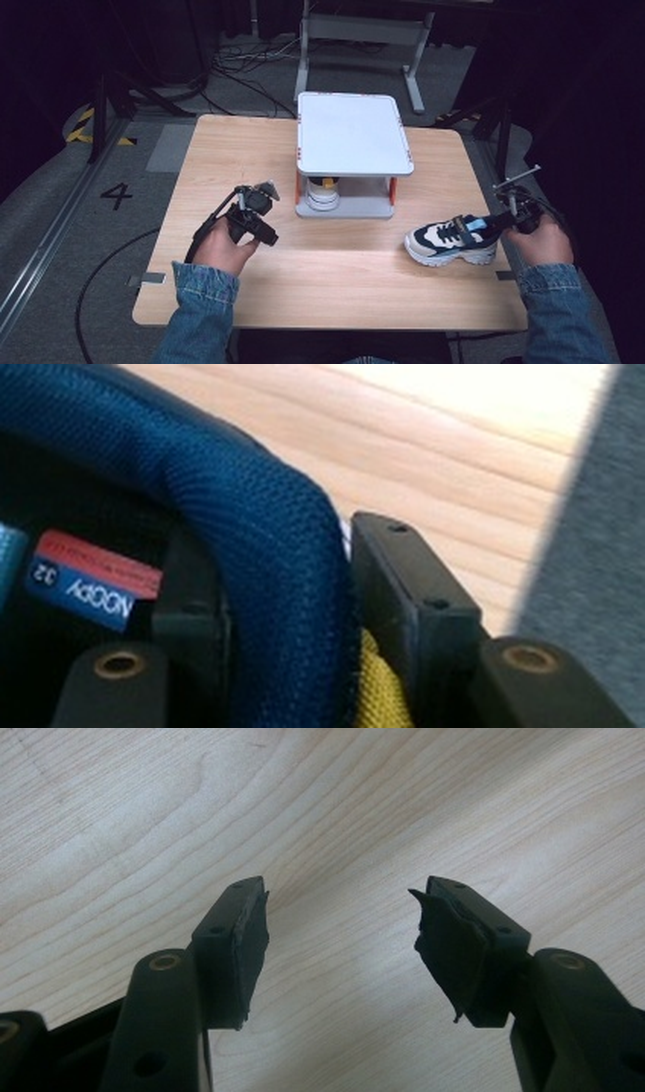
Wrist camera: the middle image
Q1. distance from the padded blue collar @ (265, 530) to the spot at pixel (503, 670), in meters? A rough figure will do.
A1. 0.03 m.

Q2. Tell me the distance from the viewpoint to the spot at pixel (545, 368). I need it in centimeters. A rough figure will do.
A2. 17 cm.

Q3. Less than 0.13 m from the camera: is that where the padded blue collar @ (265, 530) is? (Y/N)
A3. Y.

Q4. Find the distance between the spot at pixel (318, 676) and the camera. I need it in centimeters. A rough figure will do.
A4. 7 cm.

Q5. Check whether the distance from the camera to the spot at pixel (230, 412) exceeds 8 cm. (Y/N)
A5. Y.

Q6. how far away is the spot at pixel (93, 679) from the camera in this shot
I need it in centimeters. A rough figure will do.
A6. 6 cm.

